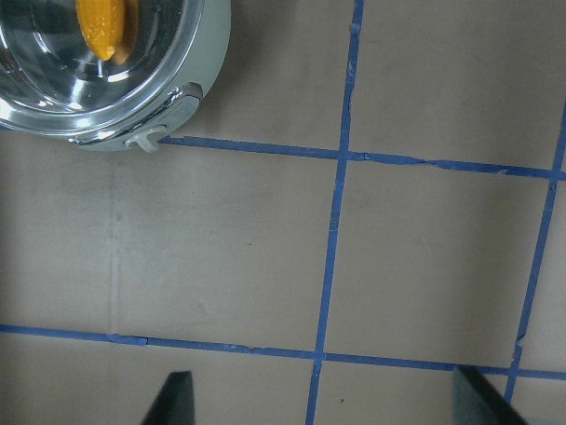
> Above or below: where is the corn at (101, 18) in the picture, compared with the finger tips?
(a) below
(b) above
(b) above
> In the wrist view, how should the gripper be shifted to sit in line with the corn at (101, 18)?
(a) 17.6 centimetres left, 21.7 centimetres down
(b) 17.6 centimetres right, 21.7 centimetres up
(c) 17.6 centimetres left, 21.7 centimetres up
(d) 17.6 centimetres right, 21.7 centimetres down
(c) 17.6 centimetres left, 21.7 centimetres up
